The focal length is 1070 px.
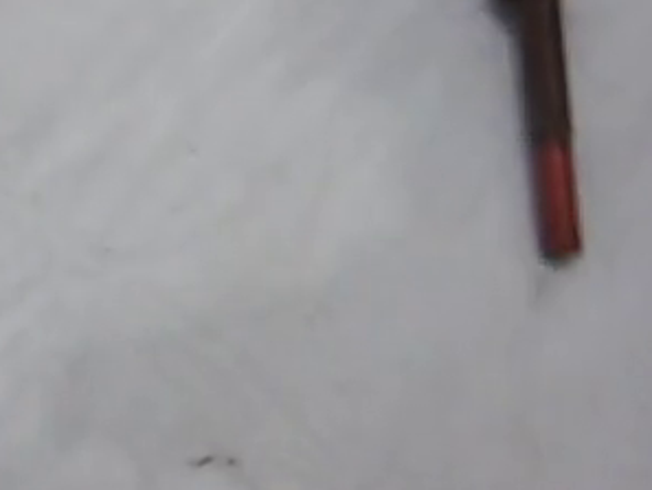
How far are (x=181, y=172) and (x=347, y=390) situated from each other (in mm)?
60

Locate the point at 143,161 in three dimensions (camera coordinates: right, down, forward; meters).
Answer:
(-0.037, -0.017, 0.219)

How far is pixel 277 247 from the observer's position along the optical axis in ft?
0.75

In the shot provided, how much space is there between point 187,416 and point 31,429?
31 millimetres

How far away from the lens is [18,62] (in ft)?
0.69

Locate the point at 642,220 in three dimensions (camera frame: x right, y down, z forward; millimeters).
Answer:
(76, -6, 253)

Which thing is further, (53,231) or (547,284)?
(547,284)

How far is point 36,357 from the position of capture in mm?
213

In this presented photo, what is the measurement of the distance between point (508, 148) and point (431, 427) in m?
0.07

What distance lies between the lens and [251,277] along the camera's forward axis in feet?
0.74

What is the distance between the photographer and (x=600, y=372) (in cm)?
25.1

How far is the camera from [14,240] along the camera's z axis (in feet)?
0.69

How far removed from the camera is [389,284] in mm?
235

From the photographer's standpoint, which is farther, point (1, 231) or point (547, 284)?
point (547, 284)

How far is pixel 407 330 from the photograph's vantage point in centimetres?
23.6

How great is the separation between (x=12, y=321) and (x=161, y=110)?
0.05m

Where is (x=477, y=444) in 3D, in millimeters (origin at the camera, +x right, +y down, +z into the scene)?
(35, 46, 242)

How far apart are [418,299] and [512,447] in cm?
4.2

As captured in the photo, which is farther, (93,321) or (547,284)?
(547,284)

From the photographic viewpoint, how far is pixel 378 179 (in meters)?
0.23

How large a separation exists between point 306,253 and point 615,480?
3.75 inches
